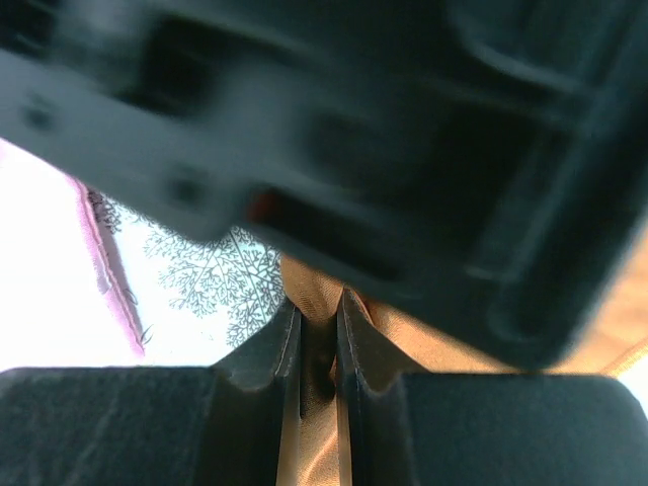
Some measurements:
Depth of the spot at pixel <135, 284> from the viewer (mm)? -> 152 mm
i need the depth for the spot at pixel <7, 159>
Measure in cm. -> 12.8 cm
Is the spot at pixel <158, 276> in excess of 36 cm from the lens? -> No
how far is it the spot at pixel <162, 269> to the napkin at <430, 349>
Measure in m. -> 0.111 m
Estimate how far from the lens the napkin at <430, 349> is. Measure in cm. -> 16.3 cm
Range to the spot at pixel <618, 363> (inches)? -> 6.8 in
